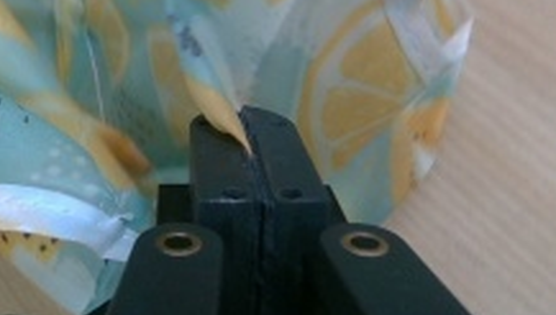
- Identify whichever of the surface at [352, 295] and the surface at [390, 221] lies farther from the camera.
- the surface at [390, 221]
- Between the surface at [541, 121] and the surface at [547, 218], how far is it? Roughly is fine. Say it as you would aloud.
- three centimetres
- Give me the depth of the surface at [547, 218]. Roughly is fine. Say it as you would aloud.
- eighteen centimetres
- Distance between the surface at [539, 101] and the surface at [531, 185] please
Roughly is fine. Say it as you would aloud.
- three centimetres
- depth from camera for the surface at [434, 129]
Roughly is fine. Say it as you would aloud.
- seventeen centimetres
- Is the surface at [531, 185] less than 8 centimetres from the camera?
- no
